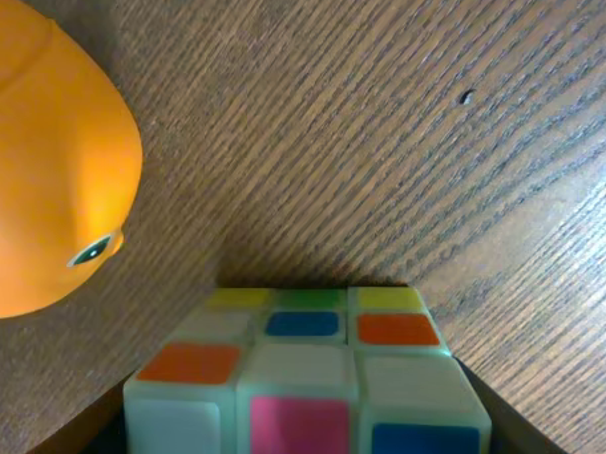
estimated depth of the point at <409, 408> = 0.064 metres
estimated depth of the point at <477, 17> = 0.104 metres
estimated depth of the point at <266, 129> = 0.114 metres
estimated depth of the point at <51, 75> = 0.073 metres
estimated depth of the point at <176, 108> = 0.115 metres
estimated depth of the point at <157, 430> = 0.068 metres
